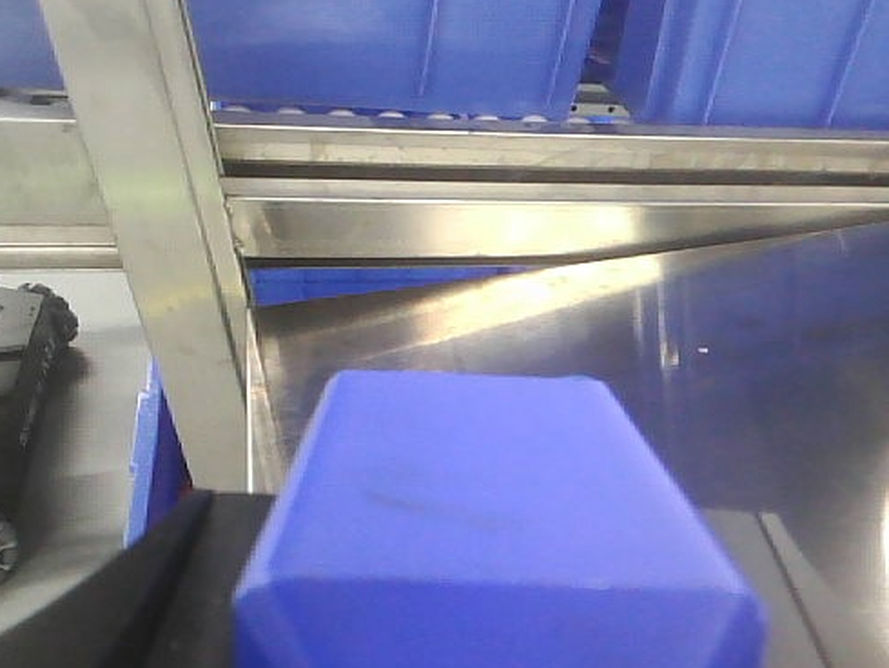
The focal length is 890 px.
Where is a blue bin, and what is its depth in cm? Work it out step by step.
Location: (496, 621)
Edge pixels: (234, 610), (761, 610)
Apparent size = 761 - 234 = 527 px
Real size ~ 4.1 cm
Distance from the camera = focal length * real size / apparent size = 890 * 4.1 / 527 = 6.9 cm
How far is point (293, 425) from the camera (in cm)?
46.6
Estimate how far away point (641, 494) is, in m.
0.09
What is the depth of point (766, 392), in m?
0.47
